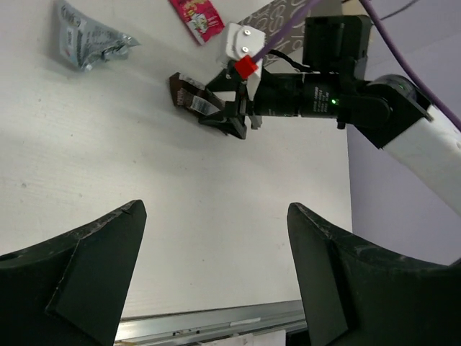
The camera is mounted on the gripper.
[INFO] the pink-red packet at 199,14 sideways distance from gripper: 4.2cm to the left.
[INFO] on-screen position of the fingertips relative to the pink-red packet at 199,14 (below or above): Below.
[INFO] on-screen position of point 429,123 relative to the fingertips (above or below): Above.
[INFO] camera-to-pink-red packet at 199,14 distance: 47.5cm.
